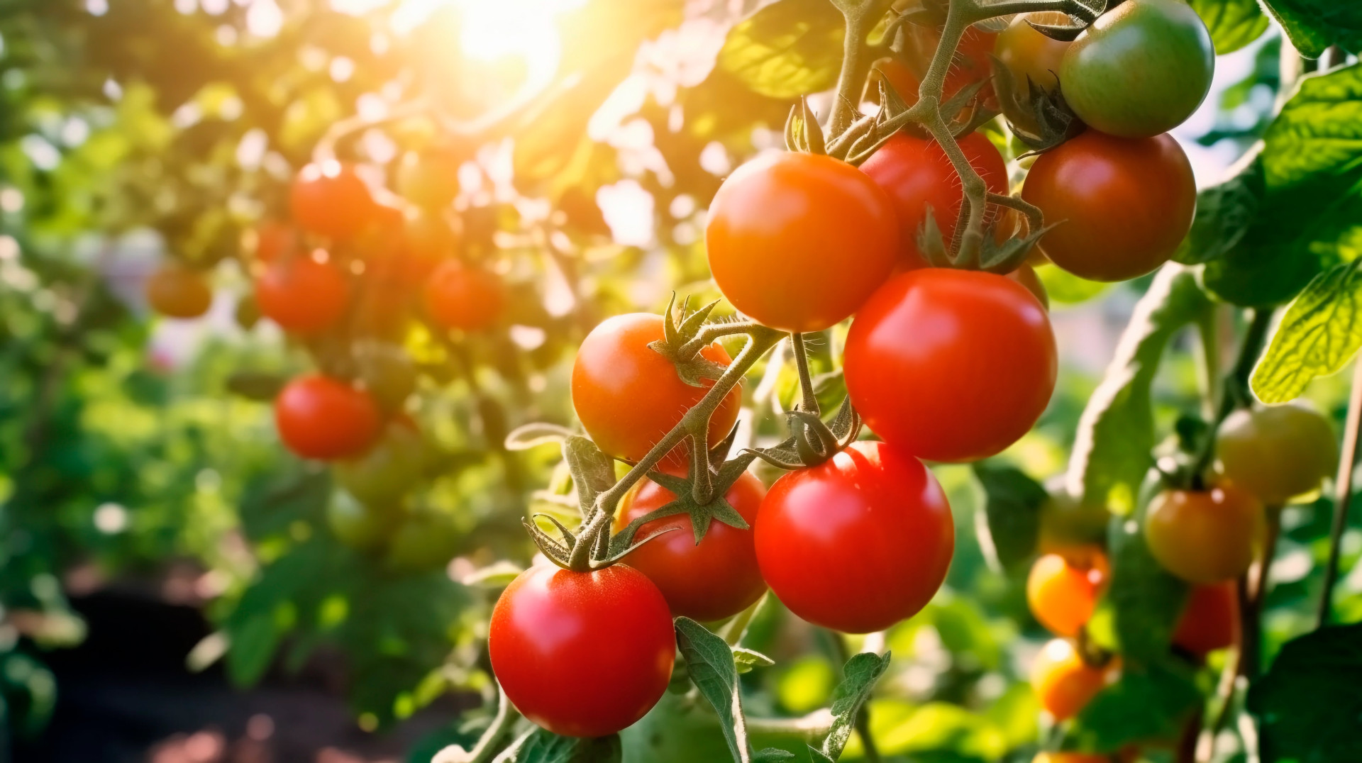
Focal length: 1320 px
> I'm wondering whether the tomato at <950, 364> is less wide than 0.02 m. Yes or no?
No.
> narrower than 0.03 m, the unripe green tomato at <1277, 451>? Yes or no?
No.
